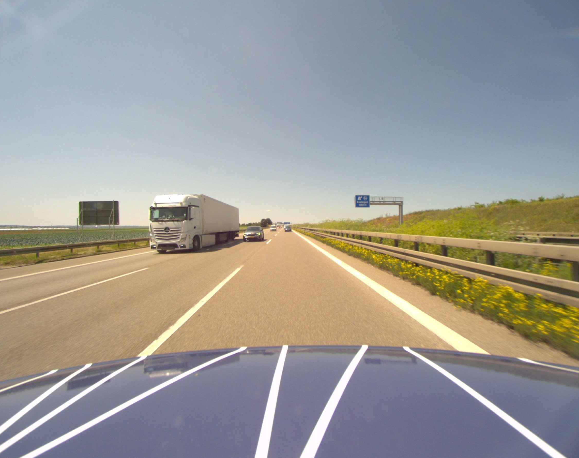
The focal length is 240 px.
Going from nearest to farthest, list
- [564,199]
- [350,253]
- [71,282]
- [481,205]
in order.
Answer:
1. [71,282]
2. [350,253]
3. [564,199]
4. [481,205]

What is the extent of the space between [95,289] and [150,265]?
424 cm

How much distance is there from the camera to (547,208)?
1167 inches

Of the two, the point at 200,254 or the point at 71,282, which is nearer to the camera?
the point at 71,282

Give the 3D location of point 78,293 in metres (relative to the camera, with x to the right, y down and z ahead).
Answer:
(-5.69, 1.73, 6.24)

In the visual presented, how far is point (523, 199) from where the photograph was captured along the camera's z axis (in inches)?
1512

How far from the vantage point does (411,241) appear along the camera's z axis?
22.5 feet

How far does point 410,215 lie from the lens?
7228 centimetres

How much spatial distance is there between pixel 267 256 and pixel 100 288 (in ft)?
25.1

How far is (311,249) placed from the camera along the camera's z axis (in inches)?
627

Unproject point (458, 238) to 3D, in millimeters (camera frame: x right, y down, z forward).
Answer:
(4432, 260, 6252)

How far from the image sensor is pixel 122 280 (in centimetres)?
774

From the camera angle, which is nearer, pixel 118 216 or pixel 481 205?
pixel 118 216

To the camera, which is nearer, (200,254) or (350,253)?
(350,253)

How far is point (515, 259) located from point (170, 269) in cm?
1040

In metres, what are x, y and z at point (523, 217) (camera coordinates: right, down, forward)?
(30.45, -1.45, 31.22)

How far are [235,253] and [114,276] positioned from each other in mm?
6799

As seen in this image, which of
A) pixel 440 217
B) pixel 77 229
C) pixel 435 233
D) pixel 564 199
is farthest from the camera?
pixel 440 217

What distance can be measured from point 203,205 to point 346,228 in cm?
1079

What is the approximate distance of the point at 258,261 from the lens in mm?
11154

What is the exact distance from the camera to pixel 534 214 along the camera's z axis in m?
30.2

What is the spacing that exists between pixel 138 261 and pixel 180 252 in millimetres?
4097

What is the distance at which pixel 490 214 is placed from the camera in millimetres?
37145
